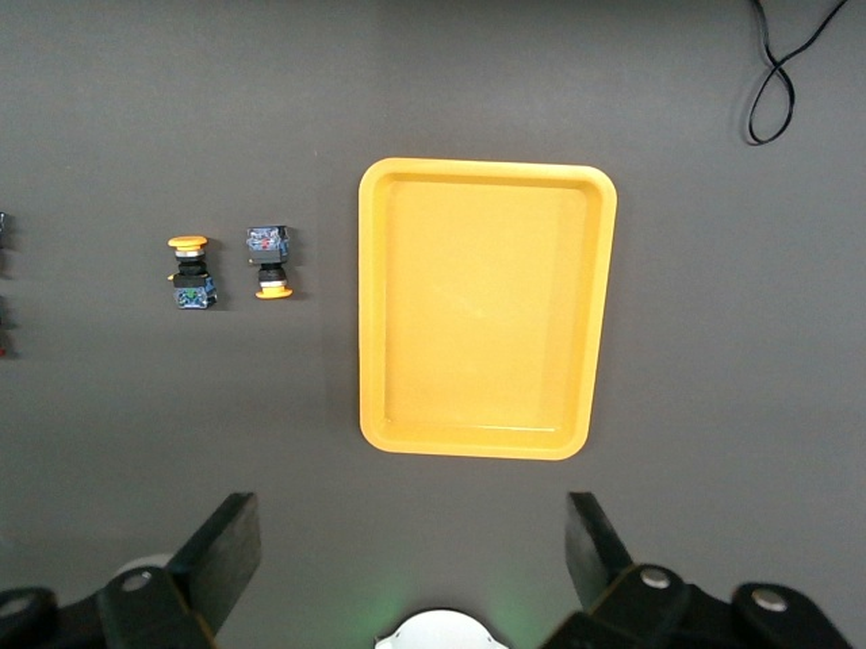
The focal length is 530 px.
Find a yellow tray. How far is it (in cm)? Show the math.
Pixel: (485, 260)
Edges: (476, 454), (489, 163)
Apparent size = √((489 − 476)² + (454 − 163)²) = 291 px
Actual size ≈ 33.1 cm
Depth = focal length × actual size ÷ apparent size = 530 × 33.1 ÷ 291 = 60.3 cm
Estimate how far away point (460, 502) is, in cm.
66.8
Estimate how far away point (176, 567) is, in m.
0.116
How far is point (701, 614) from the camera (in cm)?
10.0
